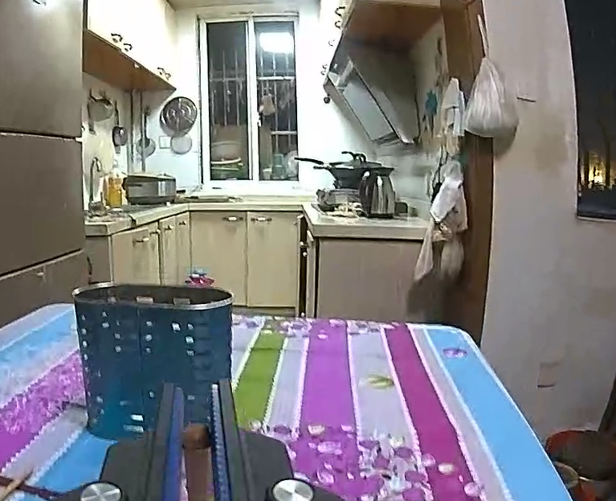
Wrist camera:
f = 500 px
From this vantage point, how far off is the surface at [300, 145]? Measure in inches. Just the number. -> 148.1
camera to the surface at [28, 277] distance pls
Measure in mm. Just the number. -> 1120
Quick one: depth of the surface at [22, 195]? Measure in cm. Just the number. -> 108.9
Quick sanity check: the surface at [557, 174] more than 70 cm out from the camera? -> yes
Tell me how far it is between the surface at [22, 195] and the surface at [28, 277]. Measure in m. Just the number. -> 0.216
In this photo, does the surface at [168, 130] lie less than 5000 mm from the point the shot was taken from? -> yes
